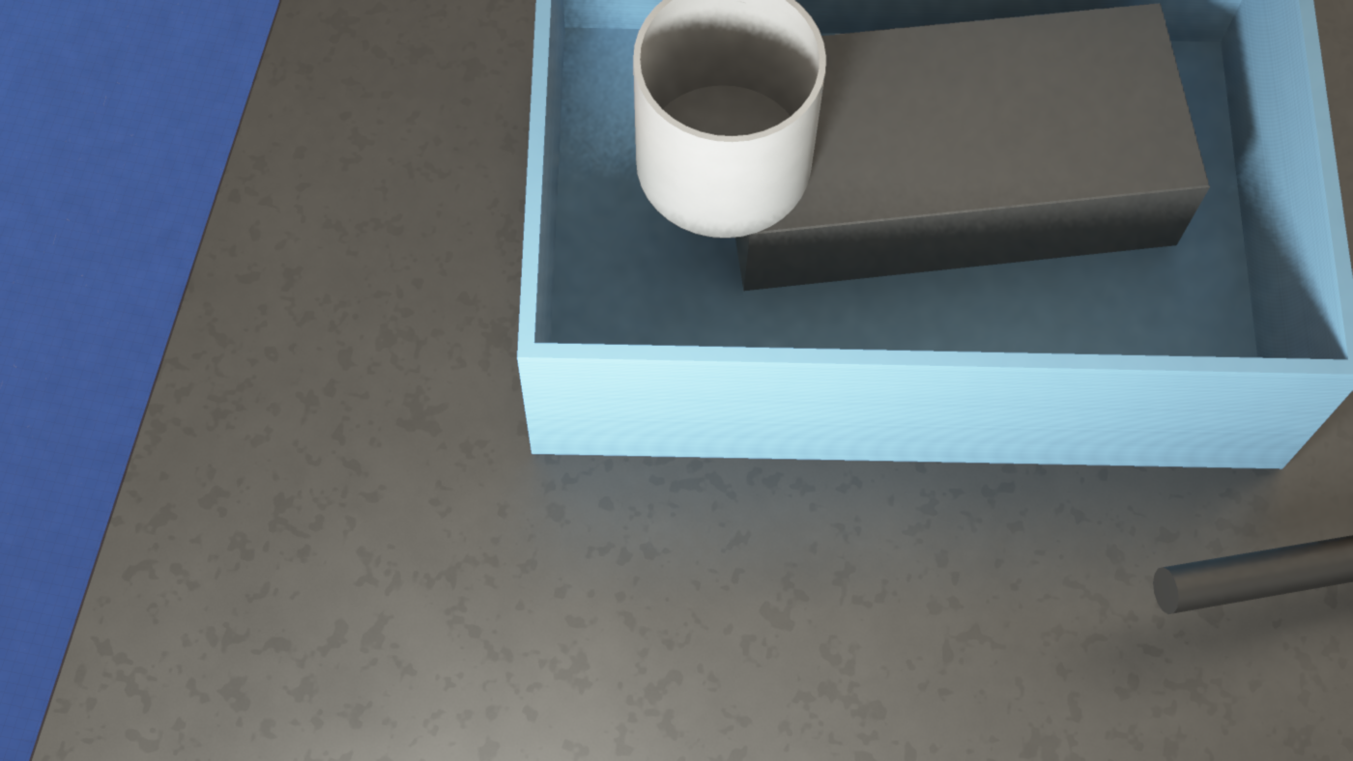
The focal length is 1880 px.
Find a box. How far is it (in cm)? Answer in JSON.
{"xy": [990, 150], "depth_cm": 94.6}
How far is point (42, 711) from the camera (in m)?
1.828
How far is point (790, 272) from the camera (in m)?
0.971
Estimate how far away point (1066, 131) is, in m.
0.951
